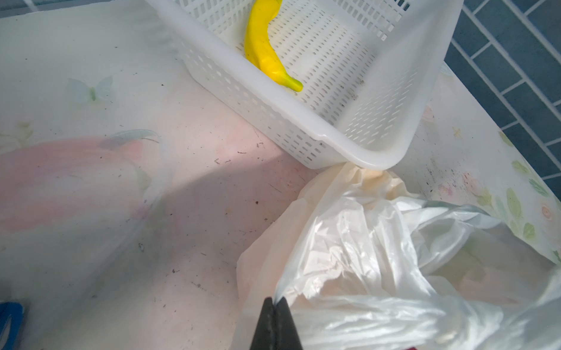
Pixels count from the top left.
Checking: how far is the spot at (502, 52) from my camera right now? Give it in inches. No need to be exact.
Maybe 16 in.
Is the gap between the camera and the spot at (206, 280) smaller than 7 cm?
no
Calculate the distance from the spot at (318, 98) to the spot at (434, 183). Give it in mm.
Straight line: 213 mm.
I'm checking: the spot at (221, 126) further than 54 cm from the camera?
no
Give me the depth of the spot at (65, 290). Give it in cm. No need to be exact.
The depth is 15 cm.
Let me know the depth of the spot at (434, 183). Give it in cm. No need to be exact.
31 cm.
